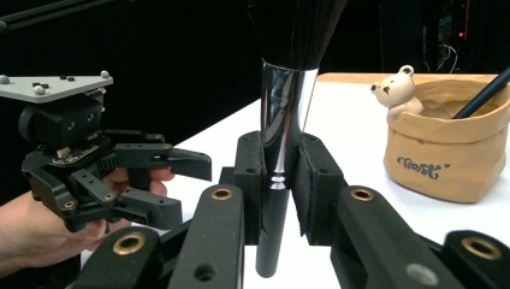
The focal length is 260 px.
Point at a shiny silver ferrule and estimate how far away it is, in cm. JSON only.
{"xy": [288, 83], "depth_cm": 7.6}
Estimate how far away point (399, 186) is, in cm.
23.9
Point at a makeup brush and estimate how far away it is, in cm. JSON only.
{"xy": [295, 23], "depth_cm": 6.5}
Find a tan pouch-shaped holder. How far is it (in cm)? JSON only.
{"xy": [445, 155], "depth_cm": 18.5}
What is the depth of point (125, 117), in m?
1.021
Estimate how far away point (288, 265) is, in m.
0.206
